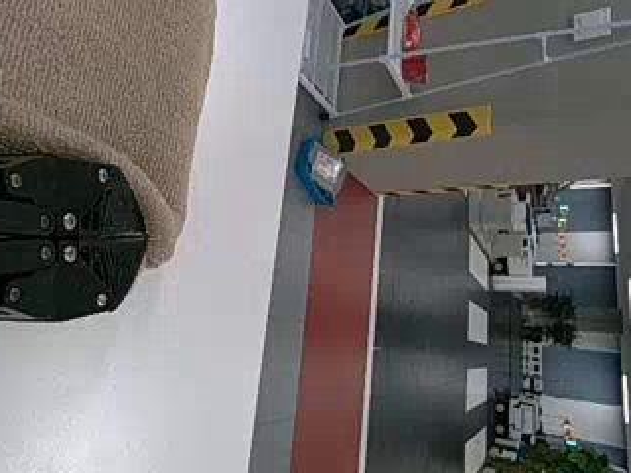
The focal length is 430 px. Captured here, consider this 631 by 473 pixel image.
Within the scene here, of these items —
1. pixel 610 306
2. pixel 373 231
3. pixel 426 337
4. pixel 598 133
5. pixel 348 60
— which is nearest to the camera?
pixel 598 133

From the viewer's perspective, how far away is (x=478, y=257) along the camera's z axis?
6.952 metres

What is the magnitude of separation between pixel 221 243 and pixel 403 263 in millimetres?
3360

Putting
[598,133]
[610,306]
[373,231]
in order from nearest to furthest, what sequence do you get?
[598,133] < [373,231] < [610,306]

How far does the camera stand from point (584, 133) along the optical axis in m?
1.858

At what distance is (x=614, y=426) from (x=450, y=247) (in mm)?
9267

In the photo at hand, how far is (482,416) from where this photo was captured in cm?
684.1

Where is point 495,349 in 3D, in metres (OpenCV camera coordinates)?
(3.409, 2.154, 8.336)

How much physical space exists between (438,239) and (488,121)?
9.421 ft

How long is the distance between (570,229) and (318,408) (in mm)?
12007

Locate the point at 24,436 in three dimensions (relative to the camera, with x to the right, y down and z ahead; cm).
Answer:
(-13.6, 9.4, 19.0)

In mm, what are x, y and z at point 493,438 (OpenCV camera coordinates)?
(3154, 3591, 7777)

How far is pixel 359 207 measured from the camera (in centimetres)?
278.4

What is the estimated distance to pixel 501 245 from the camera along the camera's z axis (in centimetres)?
778.7

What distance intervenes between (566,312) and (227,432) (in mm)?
13425

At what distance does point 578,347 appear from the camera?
1154.7 centimetres

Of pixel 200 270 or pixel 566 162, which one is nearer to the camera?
pixel 200 270

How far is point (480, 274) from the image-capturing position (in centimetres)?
702.0

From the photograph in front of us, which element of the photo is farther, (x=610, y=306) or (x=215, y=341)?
(x=610, y=306)

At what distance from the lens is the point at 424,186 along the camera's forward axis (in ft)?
8.567

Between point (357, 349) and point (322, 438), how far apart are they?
0.605 m

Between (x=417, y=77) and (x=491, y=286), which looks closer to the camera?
(x=417, y=77)

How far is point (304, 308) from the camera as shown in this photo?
2.167m
